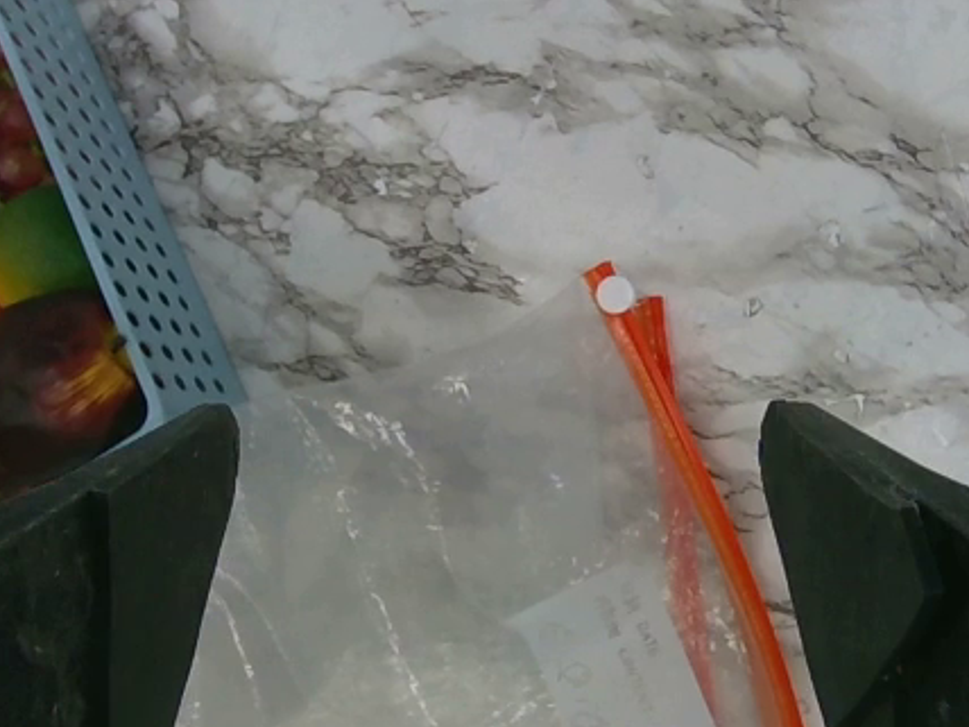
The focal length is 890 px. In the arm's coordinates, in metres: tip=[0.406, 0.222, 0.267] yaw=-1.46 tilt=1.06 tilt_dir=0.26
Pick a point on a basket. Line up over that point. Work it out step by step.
Basket: pixel (100, 180)
Spot straight below the gripper: (658, 434)
Gap right in the image ≈ -0.246 m
Gap up in the image ≈ 0.119 m
Image right, in the arm's axes = (cos(yaw), sin(yaw)) = (cos(-1.46), sin(-1.46)) = (0.111, -0.994)
Image up, in the arm's axes = (-sin(yaw), cos(yaw)) = (0.994, 0.111)
Move = gap right × image right + gap up × image up = -0.246 × (0.111, -0.994) + 0.119 × (0.994, 0.111) = (0.091, 0.258) m
New position = tip + move = (0.406, 0.222) + (0.091, 0.258) = (0.497, 0.480) m
Distance to move = √(0.091² + 0.258²) = 0.274 m
Already lined up (within 0.02 m)? 0.274 ≥ 0.02, so no
